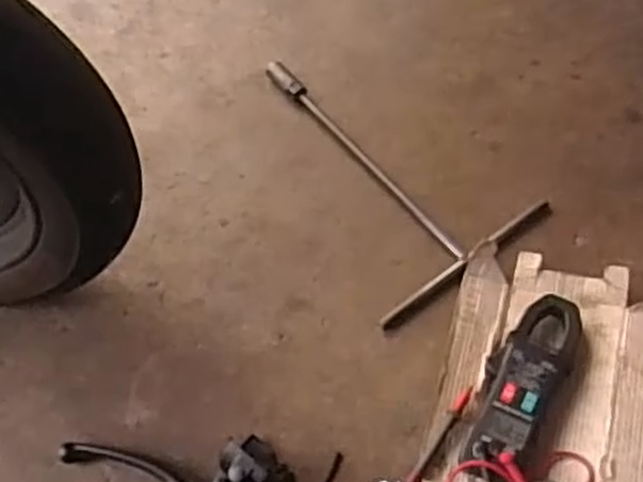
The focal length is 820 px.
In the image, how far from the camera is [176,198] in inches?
32.00

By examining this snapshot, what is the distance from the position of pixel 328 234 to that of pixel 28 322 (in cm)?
28.8

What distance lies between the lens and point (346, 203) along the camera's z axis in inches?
31.41

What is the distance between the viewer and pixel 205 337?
73.3 centimetres

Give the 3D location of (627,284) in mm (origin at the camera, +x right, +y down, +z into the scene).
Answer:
(264, 37, 699)

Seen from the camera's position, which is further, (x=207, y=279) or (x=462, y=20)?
(x=462, y=20)

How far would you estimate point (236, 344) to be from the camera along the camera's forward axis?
0.725 meters

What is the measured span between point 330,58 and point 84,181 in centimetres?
41.5

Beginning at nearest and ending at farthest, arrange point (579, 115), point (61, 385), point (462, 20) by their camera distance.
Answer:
point (61, 385)
point (579, 115)
point (462, 20)

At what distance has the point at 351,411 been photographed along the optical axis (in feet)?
2.252

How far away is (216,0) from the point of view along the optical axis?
96.6 centimetres

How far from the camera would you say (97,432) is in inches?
27.39

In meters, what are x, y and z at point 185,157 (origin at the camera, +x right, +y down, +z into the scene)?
(-0.138, -0.085, 0.837)

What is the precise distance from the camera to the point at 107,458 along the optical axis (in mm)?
676

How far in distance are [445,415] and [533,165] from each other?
0.273 m

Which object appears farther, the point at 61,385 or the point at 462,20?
the point at 462,20

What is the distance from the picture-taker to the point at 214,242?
2.570 ft

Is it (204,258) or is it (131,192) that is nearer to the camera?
(131,192)

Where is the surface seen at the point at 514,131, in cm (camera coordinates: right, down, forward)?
(19.4, -11.0, 81.7)

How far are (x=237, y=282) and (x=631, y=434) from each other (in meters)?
0.363

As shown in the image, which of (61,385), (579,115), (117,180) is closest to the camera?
(117,180)

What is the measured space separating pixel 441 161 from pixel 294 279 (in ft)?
0.630

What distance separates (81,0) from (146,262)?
0.375m
